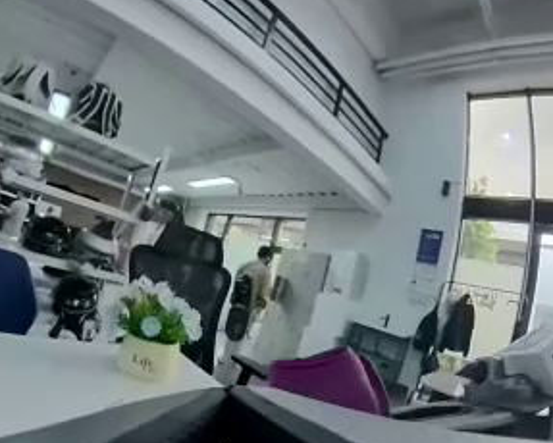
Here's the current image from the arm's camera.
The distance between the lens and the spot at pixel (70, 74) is 256 centimetres.
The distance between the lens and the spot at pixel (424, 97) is 430 centimetres.
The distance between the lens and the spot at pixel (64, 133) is 158 centimetres.
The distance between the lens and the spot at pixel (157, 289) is 54 centimetres.
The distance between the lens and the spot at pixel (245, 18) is 249 centimetres.
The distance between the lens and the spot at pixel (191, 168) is 428 centimetres.
